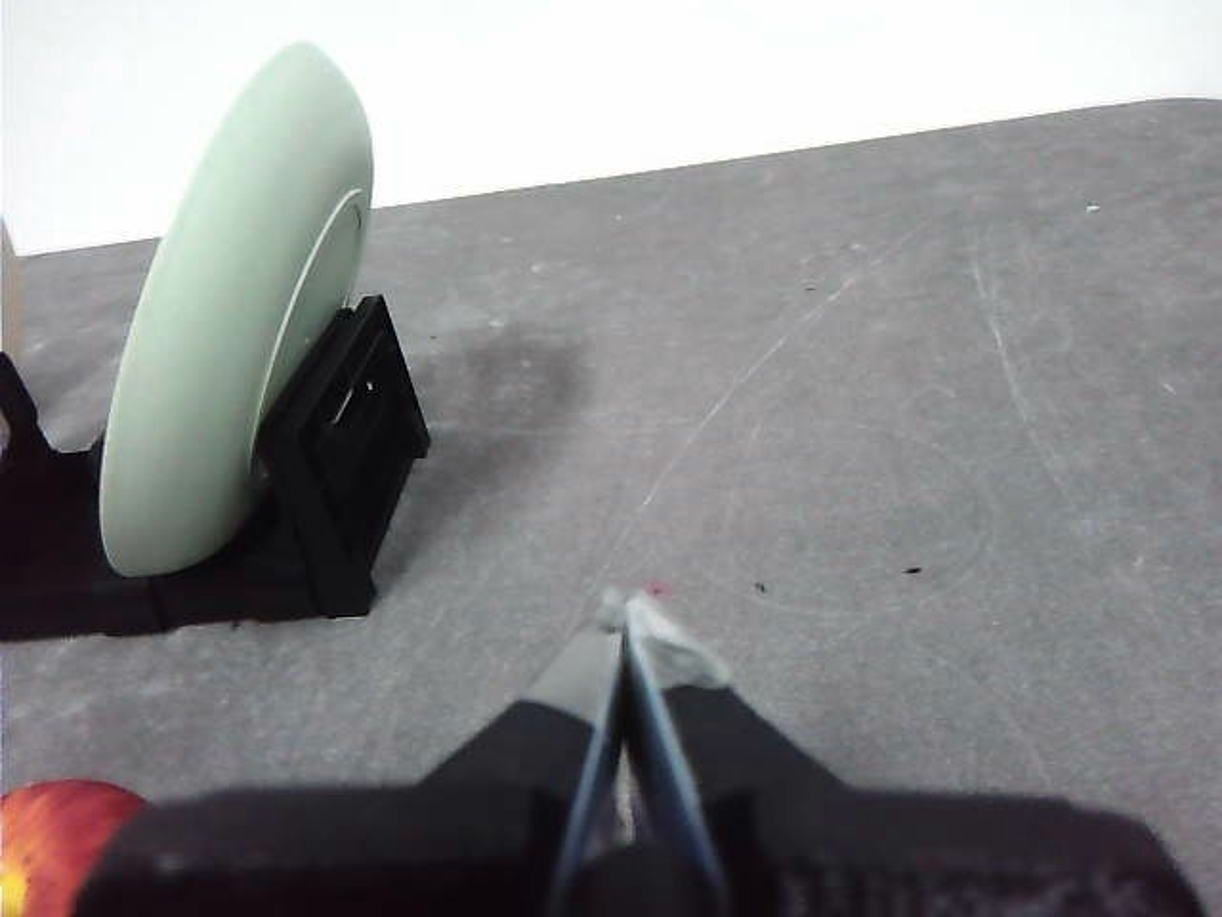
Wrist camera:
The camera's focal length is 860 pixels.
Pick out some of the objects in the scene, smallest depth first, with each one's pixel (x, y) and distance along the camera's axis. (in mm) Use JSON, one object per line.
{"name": "red apple", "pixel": [52, 833], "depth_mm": 180}
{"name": "light green plate", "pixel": [262, 247], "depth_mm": 227}

